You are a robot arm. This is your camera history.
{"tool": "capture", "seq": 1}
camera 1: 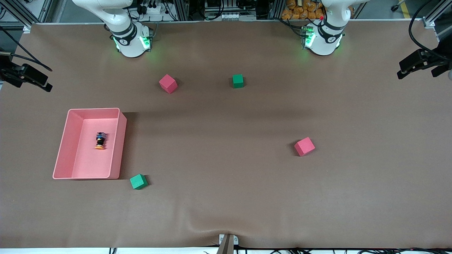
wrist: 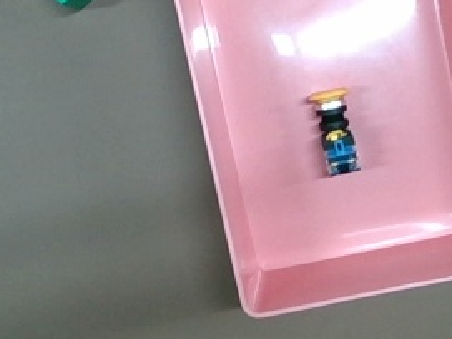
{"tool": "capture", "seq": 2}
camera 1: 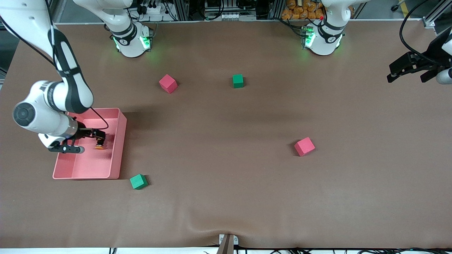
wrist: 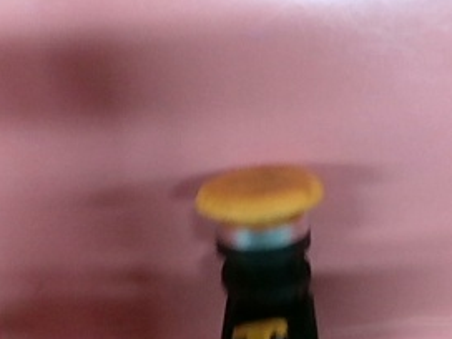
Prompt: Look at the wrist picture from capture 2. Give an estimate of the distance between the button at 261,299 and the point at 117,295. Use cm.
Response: 5.9

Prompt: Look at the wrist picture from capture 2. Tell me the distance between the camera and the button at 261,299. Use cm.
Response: 18.2

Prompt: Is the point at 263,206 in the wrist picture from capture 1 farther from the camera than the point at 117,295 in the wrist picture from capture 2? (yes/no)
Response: yes

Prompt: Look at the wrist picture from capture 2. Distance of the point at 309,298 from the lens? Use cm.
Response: 18.8

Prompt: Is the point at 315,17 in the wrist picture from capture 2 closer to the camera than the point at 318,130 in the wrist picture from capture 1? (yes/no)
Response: yes

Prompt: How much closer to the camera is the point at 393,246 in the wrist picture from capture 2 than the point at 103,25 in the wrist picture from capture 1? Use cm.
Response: 40.9

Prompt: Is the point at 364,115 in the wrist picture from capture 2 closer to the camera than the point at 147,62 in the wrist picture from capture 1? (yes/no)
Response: yes

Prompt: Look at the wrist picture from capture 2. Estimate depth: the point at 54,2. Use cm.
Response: 19.5

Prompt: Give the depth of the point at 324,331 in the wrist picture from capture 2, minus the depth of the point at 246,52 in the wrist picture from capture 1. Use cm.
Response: -39.0

